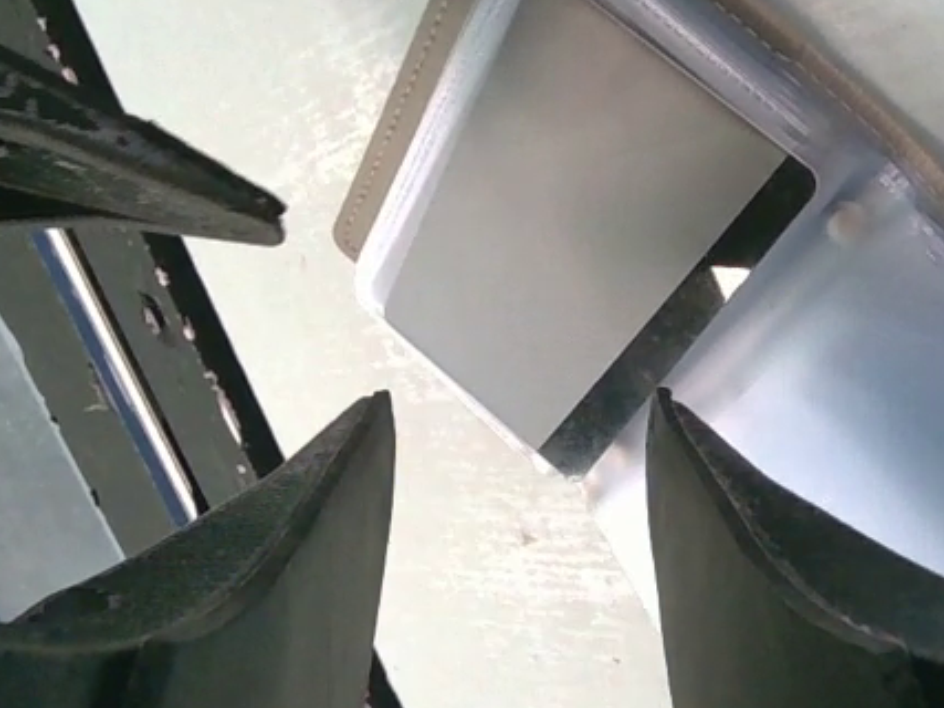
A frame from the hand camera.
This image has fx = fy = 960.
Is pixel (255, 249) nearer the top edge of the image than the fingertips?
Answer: yes
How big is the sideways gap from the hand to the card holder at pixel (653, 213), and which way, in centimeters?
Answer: right: 2.2
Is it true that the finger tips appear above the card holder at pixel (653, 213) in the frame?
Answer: no
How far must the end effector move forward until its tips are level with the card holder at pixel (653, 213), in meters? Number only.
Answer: 0.027
